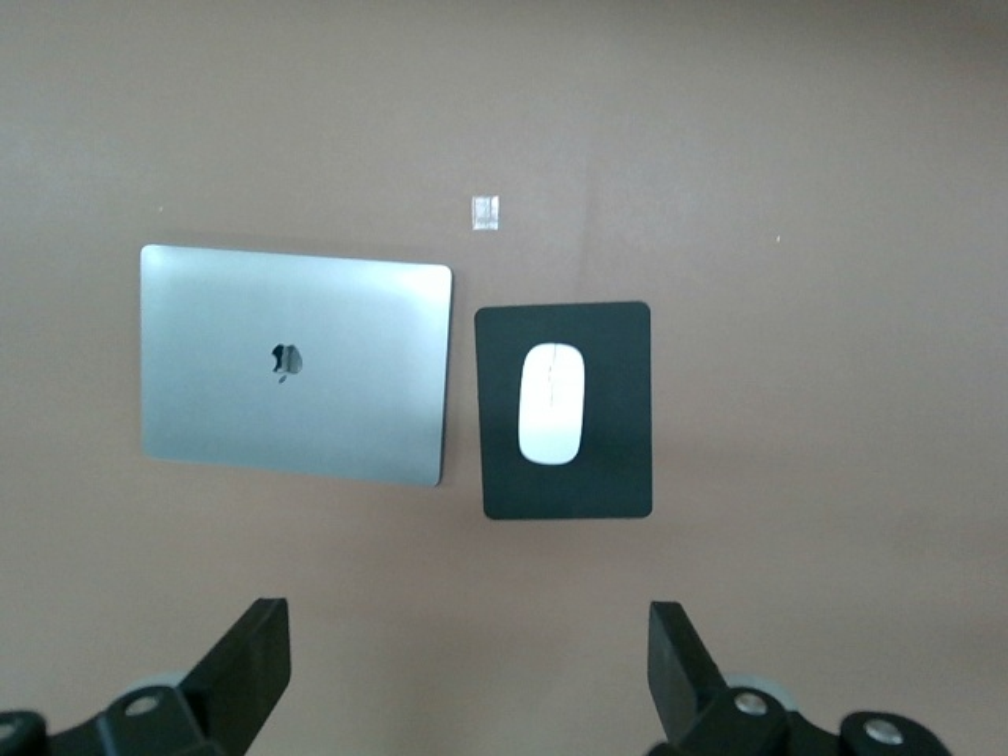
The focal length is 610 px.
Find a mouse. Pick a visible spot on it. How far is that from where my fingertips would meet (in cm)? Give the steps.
Where the fingertips would meet: pixel (470, 615), depth ≈ 16.4 cm
Mouse: pixel (552, 400), depth ≈ 57.9 cm
Forward = object depth − fingertip depth = 57.9 − 16.4 = 41.5 cm
Right of the fingertips ≈ 5.1 cm
Down from the fingertips ≈ -4.7 cm
Total distance = √(forward² + right² + down²) = √(41.5² + 5.1² + (-4.7)²) = 42.1 cm
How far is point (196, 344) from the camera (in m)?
0.588
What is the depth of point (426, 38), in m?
0.537
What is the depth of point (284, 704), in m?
0.653
